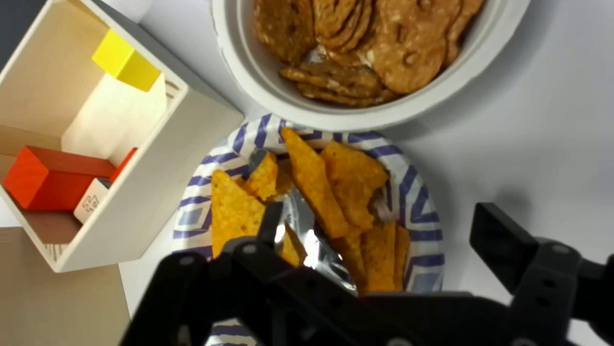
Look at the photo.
For the point at column 437, row 68 versus the point at column 451, row 312, closer to the camera is the point at column 451, row 312.
The depth of the point at column 30, row 267 is 20.9 cm.
Seen from the camera, of the point at column 582, row 64 and the point at column 79, row 45 the further one is the point at column 79, row 45.
Along the camera's viewing axis, the point at column 250, row 268 is 10.5 cm out.
The range from the camera to the point at column 212, row 196 is 19.7 cm.
The distance separating the point at column 30, row 267 and the point at column 451, row 312 is roughly 23.5 cm.
The distance separating the point at column 79, row 45 and the point at column 212, row 196 is roughly 16.6 cm.
